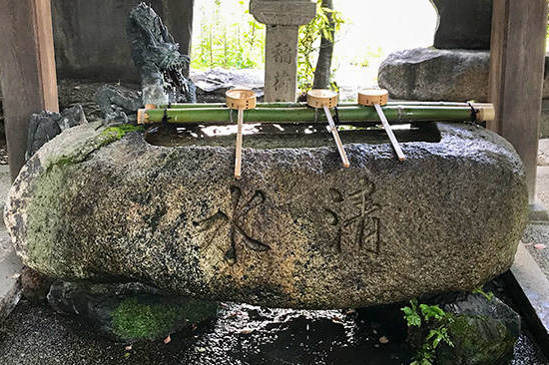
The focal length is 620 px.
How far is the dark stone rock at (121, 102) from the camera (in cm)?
296.3
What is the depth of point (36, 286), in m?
3.158
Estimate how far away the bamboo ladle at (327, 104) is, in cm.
284.3
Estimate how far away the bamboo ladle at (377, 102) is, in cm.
290.0
